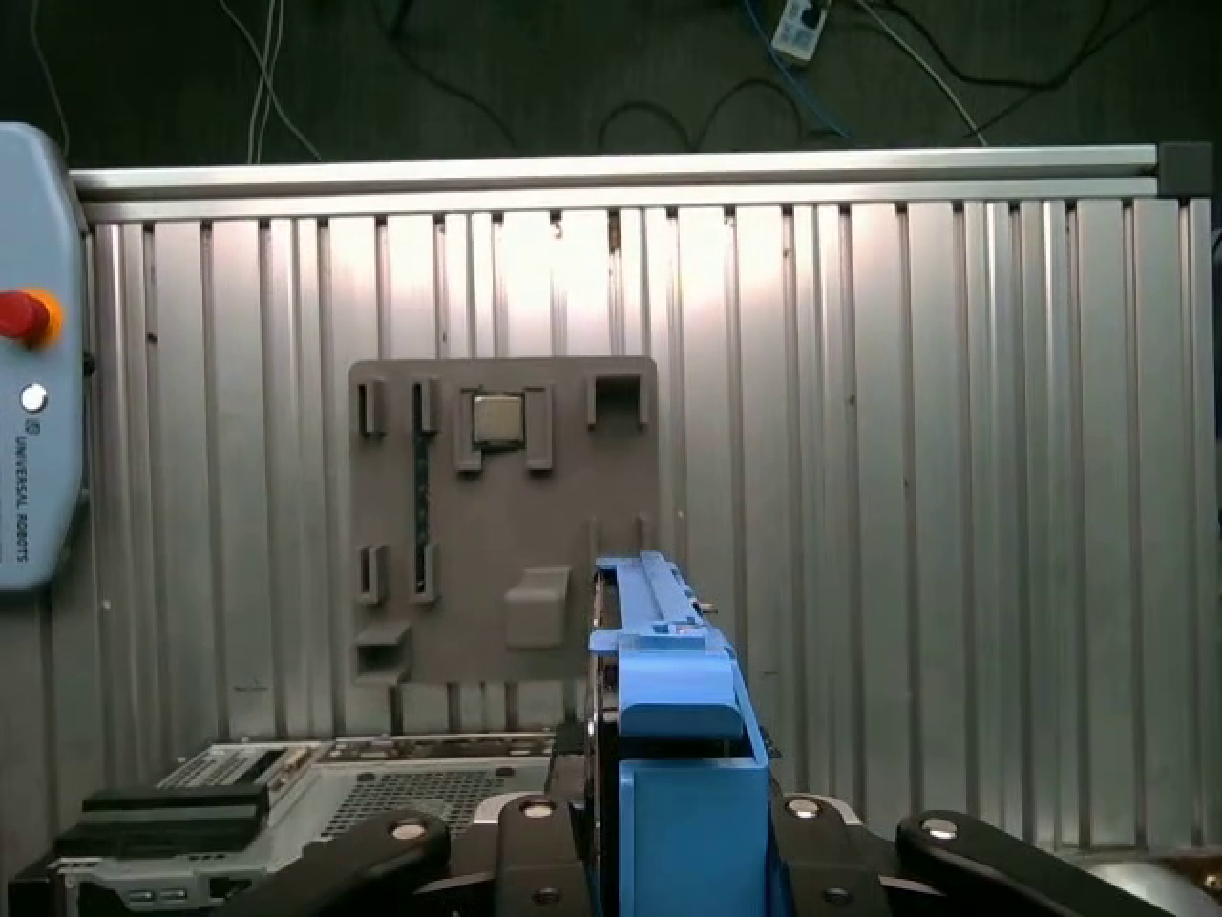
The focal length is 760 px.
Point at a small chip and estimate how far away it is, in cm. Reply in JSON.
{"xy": [499, 419], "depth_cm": 50.3}
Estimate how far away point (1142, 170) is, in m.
0.527
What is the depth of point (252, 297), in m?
0.517
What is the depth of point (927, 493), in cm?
52.5
